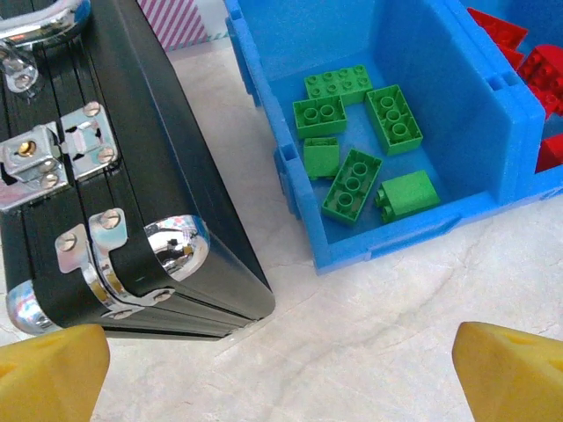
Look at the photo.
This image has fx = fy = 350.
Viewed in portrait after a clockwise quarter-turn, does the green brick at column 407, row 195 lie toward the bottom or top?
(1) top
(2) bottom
2
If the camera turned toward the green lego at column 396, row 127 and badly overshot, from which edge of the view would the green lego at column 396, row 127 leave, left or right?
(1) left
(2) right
1
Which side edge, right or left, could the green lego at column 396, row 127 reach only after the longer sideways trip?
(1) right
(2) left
2
